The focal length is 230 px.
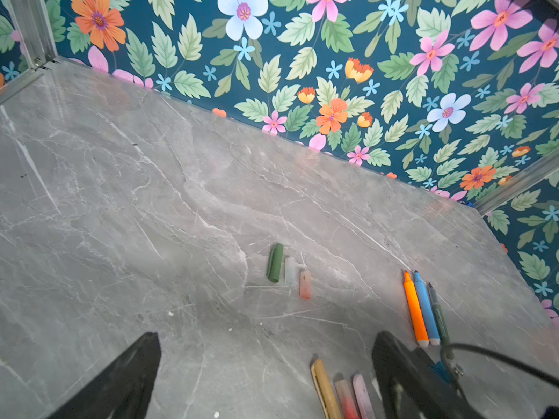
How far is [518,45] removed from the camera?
489mm

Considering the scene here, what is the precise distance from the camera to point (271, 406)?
0.25 meters

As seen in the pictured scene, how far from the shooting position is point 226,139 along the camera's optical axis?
481 mm

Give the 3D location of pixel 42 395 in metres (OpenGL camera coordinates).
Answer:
(-0.200, -0.147, -0.185)

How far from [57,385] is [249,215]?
0.28 meters

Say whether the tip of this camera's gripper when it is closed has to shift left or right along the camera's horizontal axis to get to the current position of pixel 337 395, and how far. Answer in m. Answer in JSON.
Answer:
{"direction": "right", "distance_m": 0.074}

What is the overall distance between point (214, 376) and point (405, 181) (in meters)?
0.70

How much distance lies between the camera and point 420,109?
569mm

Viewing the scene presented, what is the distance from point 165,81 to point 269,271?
44.5 cm

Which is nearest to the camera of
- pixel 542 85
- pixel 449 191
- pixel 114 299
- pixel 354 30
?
pixel 114 299

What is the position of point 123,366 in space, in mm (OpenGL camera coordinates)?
(-49, -46, -70)

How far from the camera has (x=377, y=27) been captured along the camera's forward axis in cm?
45.6

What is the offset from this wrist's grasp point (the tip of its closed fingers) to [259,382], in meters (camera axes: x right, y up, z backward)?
(-0.018, -0.127, -0.161)

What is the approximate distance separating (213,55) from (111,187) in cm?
31.9

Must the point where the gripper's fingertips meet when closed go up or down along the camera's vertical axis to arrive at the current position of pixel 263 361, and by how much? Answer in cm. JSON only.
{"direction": "down", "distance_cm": 11.3}

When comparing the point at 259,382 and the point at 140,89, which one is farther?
the point at 140,89

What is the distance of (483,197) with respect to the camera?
2.540 feet

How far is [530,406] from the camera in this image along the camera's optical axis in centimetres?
38.8

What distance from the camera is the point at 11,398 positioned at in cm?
17.7

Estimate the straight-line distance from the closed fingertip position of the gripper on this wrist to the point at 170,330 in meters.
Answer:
0.21

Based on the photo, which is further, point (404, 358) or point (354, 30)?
point (354, 30)

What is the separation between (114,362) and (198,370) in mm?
204

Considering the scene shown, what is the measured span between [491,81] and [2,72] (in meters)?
0.96

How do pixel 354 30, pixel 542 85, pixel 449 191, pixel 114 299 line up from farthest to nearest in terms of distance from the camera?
pixel 449 191 > pixel 542 85 > pixel 354 30 > pixel 114 299

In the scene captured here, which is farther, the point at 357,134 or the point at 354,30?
the point at 357,134

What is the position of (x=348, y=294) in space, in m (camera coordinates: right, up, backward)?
(0.107, -0.126, -0.373)

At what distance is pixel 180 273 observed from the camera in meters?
0.29
